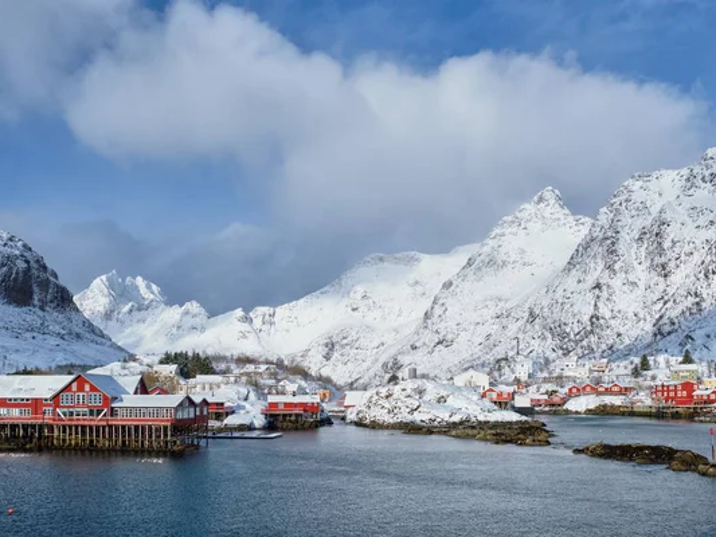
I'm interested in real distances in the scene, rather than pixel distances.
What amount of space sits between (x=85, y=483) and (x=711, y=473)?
51.4 m

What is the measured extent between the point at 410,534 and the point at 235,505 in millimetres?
14627

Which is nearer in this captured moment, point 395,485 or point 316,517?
point 316,517

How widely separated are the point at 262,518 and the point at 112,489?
52.6ft

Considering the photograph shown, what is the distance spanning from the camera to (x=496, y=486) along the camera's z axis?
223 ft

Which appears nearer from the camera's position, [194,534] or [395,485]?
[194,534]

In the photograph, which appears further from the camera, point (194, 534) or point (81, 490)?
point (81, 490)

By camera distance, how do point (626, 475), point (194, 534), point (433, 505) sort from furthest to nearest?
point (626, 475)
point (433, 505)
point (194, 534)

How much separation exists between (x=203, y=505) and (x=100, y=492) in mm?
9707

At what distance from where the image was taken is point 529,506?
194 ft

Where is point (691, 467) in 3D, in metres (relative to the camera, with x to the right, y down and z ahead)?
(29.12, 17.44, 74.66)

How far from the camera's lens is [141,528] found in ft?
168

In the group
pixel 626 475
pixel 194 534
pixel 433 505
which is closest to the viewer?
pixel 194 534

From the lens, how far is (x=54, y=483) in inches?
2624

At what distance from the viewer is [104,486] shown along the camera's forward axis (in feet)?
215

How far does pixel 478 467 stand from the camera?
8006cm

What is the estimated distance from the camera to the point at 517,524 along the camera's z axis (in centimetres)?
5356

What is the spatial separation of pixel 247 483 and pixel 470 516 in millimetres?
20824

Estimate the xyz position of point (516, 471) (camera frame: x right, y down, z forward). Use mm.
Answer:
(14295, 18367, 76738)

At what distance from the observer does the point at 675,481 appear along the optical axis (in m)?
68.9

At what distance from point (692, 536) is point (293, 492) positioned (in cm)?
2888

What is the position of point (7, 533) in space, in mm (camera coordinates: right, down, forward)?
(-20700, 15663, 49597)

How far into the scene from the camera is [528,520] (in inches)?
2158
